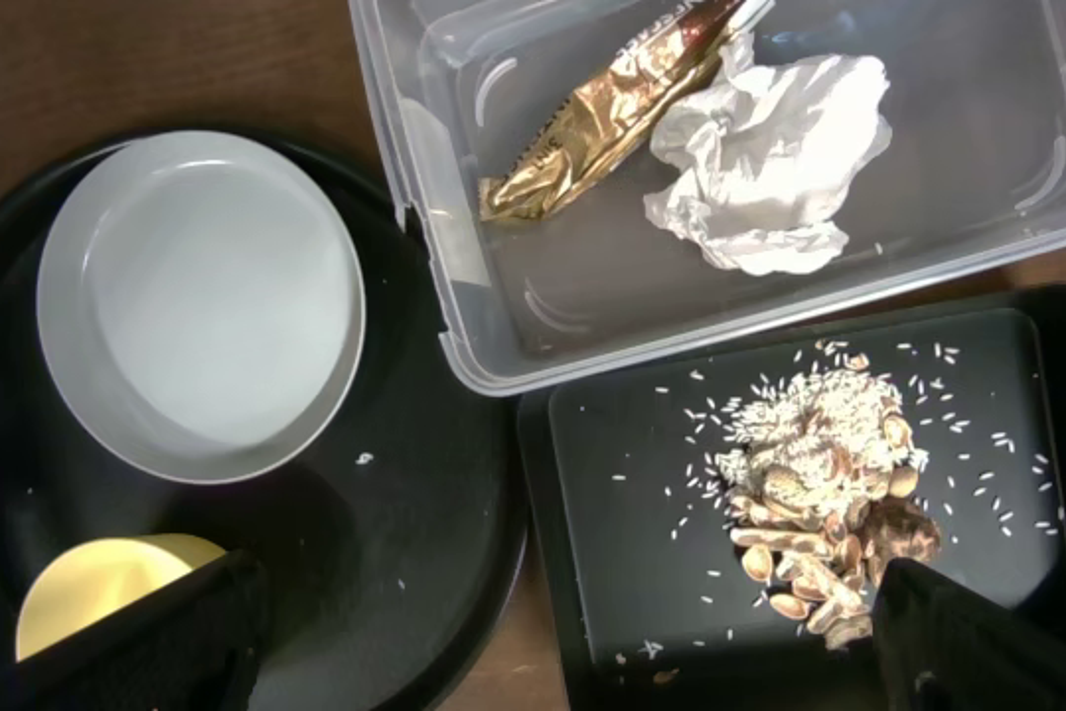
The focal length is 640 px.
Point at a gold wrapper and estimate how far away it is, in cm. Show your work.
Position in the image: (666, 62)
Endpoints: (588, 82), (641, 140)
Size in pixels = sqrt((641 - 588)^2 + (140 - 82)^2) = 79 px
Real size ≈ 3.8 cm
Depth = focal length * real size / size in pixels = 640 * 3.8 / 79 = 30.8 cm
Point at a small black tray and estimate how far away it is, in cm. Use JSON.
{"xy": [1035, 378], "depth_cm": 31.7}
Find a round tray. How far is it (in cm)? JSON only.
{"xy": [385, 536], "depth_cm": 35.4}
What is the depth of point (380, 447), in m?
0.352
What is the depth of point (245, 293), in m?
0.354
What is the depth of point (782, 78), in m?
0.273
